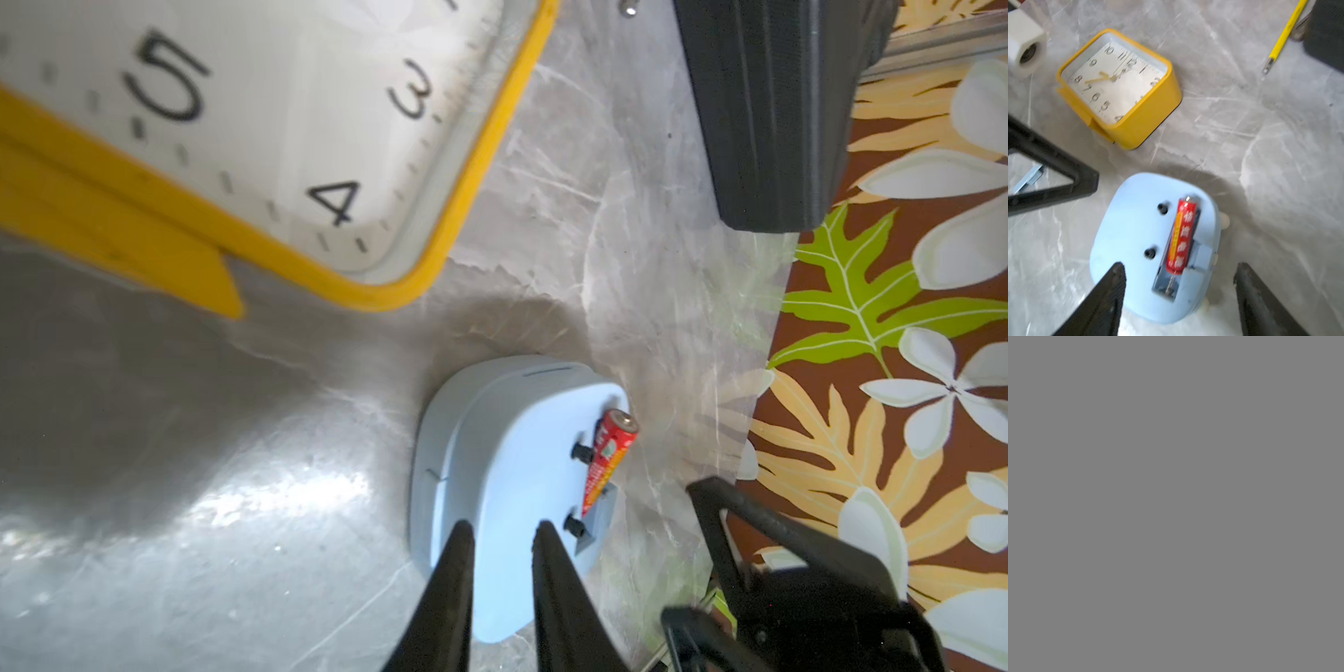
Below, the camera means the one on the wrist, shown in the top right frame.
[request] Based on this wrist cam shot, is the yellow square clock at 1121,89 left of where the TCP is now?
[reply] yep
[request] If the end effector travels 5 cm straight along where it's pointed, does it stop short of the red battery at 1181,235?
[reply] nope
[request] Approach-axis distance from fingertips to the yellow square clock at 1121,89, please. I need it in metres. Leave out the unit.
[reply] 0.176
